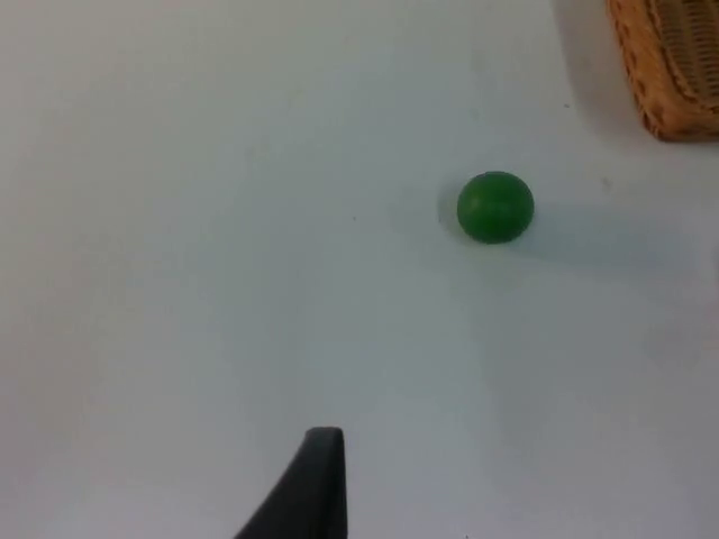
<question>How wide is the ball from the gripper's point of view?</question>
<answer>approx. 44 mm</answer>
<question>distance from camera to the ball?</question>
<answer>approx. 392 mm</answer>
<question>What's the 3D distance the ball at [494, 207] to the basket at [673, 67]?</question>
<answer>approx. 146 mm</answer>
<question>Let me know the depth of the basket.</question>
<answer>approx. 422 mm</answer>
